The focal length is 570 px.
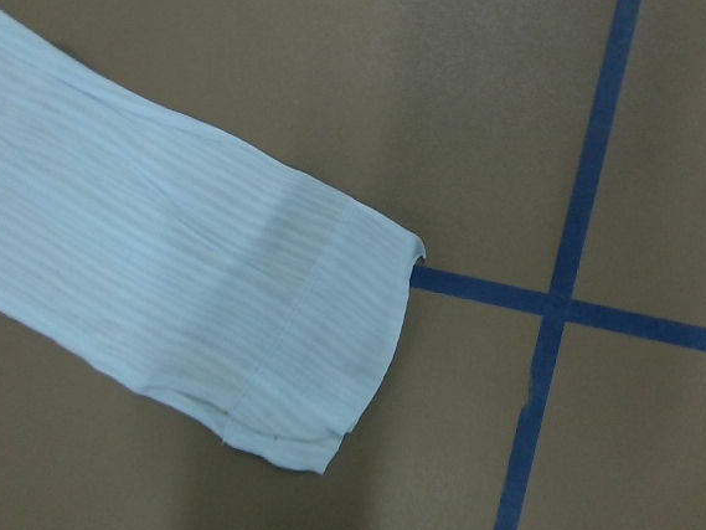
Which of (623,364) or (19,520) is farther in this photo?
(19,520)

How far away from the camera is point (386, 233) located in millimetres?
246

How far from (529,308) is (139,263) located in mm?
175

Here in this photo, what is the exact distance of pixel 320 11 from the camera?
256 mm

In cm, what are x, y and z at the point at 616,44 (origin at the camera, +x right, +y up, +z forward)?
(11.3, 9.5, 24.4)

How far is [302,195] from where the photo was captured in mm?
254

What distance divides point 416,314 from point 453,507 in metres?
0.087

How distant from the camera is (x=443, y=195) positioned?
25.2cm

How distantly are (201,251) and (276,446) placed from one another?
3.65 inches

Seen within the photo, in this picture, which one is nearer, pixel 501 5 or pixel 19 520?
pixel 501 5

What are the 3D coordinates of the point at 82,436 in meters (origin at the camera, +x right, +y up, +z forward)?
(-0.126, -0.080, 0.269)

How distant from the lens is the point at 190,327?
256 millimetres

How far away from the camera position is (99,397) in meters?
0.268

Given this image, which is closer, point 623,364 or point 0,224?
point 623,364

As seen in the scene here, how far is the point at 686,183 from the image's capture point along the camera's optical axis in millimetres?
242

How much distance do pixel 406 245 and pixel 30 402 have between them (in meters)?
0.190

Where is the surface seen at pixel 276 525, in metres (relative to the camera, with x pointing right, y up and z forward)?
(-0.035, -0.118, 0.261)

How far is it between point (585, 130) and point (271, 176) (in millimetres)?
138

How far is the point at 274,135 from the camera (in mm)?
259

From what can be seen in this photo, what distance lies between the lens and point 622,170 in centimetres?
24.4

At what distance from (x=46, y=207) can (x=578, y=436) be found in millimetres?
260
